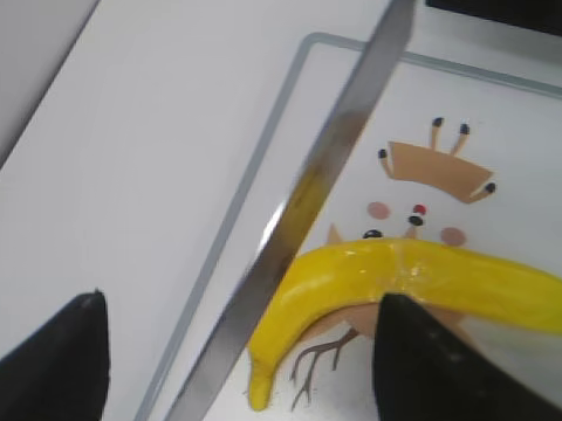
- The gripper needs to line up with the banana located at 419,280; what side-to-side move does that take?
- About 9.4 centimeters right.
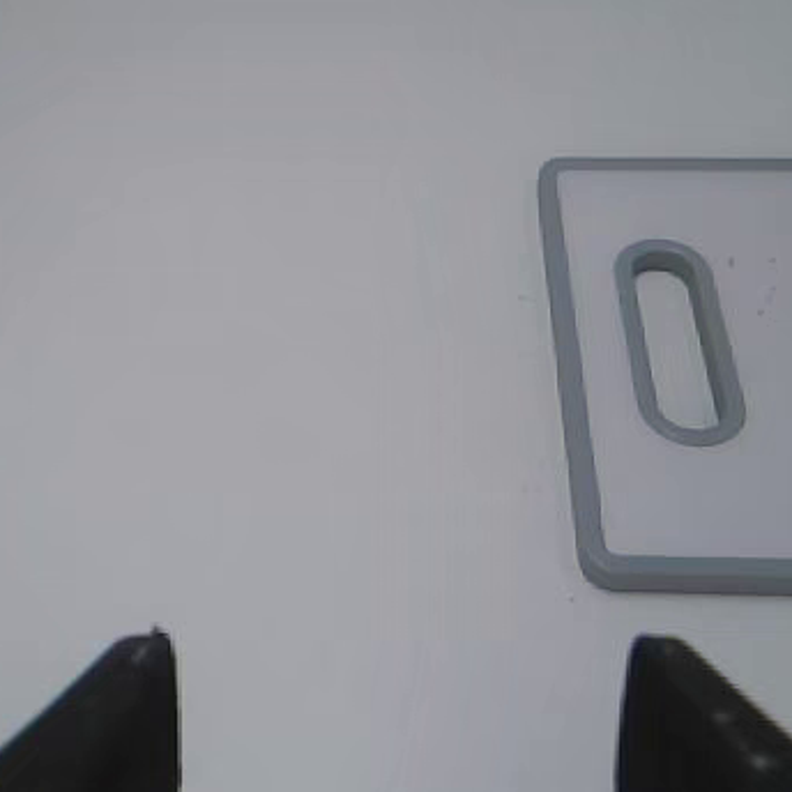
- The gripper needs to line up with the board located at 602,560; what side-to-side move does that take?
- About 7.3 centimeters right.
